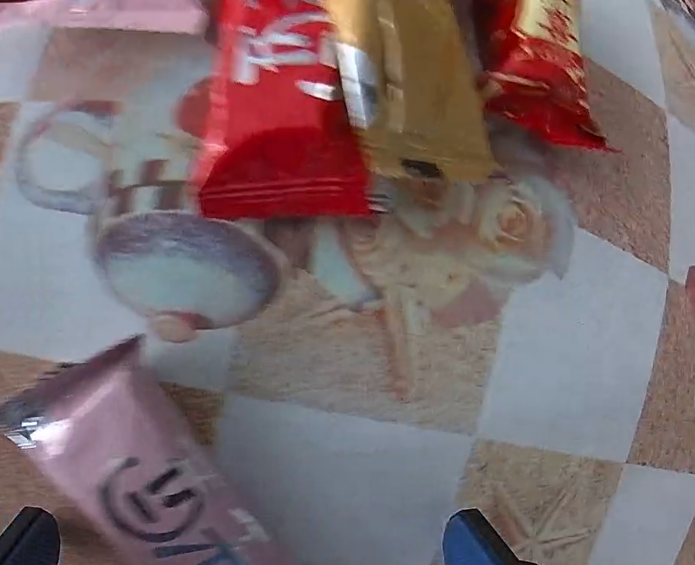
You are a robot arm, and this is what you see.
Can the camera see the small red packet right now?
=> yes
Between point <426, 502> and the gold packet seen at <389, 33>, how far is it, in m?
=> 0.108
In this picture, how far from the camera is point <422, 355>, in m?
=> 0.113
The pink bar seen at <169, 510> is less than 0.2 m from camera, true?
=> yes
distance point <232, 298> and point <185, 130>
Answer in m.
=> 0.041
